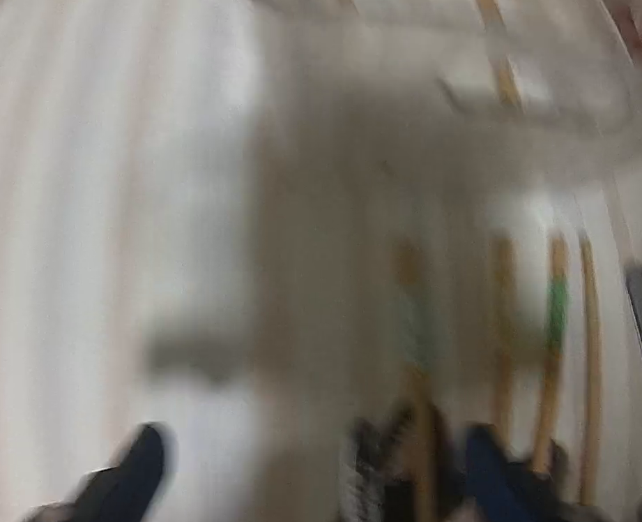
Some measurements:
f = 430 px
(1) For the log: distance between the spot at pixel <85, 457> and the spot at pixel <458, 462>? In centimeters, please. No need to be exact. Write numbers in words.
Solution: Fifteen centimetres.
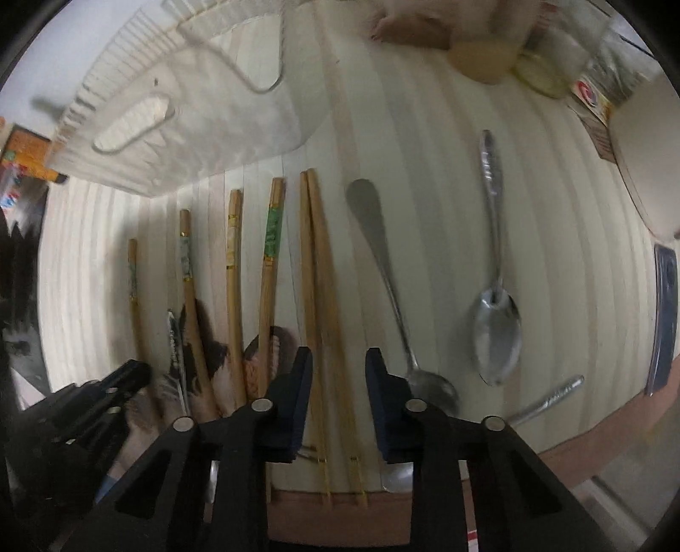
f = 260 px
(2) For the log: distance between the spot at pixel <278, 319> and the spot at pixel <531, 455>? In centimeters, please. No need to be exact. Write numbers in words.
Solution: Thirteen centimetres.
